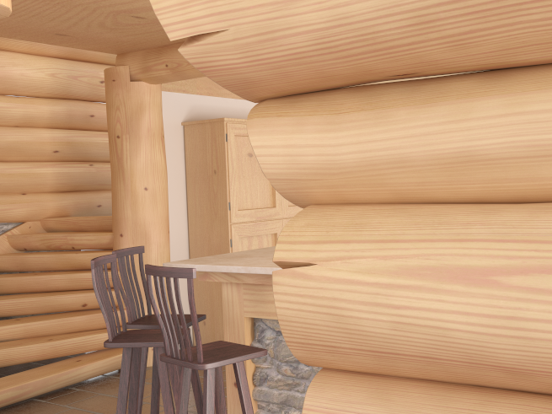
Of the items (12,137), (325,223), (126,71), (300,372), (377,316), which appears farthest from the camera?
(12,137)

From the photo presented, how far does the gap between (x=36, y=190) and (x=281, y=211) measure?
263 cm

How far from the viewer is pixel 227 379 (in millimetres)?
4399

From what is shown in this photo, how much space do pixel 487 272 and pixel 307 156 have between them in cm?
62

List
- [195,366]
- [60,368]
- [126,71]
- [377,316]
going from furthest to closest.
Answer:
[126,71]
[60,368]
[195,366]
[377,316]

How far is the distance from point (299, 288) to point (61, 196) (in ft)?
21.9

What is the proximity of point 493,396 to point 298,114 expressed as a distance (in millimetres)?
903

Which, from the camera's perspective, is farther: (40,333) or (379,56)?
(40,333)

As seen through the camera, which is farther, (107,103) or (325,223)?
(107,103)

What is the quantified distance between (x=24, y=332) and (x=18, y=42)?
302 centimetres

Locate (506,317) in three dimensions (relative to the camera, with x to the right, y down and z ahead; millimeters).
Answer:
(501, 239, 1615)

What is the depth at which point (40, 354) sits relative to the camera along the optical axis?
652 centimetres

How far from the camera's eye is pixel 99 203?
28.0 ft

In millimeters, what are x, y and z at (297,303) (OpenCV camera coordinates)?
(57, 252, 1951)

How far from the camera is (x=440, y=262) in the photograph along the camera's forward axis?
1.72 m

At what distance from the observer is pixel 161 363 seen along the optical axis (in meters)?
4.23

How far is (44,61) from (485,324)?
7200 millimetres

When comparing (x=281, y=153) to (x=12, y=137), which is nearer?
(x=281, y=153)

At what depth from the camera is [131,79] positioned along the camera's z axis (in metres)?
7.27

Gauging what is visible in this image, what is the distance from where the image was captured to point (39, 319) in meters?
6.85

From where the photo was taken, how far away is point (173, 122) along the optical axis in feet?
25.7

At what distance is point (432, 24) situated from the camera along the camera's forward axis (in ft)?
5.63

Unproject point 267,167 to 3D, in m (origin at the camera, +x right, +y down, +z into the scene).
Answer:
(-0.02, -0.11, 2.14)
